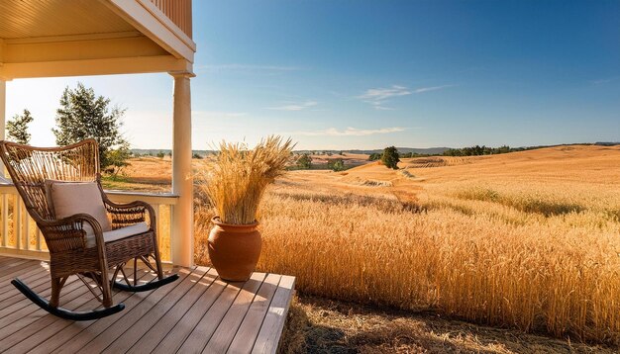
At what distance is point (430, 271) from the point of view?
133 inches

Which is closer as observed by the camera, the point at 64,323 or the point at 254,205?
the point at 64,323

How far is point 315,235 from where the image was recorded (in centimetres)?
372

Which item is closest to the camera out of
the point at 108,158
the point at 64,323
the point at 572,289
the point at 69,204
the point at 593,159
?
the point at 64,323

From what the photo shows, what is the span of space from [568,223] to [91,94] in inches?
551

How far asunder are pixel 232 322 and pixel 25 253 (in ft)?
8.35

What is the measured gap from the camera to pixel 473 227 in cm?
430

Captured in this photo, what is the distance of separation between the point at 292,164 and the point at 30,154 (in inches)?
75.0

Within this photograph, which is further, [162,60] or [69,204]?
[162,60]

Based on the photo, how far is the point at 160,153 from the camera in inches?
450

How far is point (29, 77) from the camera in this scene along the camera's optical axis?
3266mm

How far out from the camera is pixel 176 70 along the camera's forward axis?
286cm

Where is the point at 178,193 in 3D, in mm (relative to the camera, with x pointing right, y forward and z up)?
(-1140, 2949, -142)

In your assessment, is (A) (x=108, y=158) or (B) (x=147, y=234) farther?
(A) (x=108, y=158)

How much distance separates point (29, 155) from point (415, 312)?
11.4 feet

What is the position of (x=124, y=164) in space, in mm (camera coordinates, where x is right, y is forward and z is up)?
(-6515, 11914, 434)

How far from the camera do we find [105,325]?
1872mm

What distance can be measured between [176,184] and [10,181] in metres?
1.84

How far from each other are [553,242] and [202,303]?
141 inches

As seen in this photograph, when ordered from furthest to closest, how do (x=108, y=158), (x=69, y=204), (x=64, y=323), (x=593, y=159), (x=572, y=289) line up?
(x=108, y=158) > (x=593, y=159) > (x=572, y=289) > (x=69, y=204) > (x=64, y=323)

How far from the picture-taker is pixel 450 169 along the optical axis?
782cm

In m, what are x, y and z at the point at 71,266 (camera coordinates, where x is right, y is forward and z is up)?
(-1.37, 1.95, -0.51)

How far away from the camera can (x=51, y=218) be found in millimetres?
2248
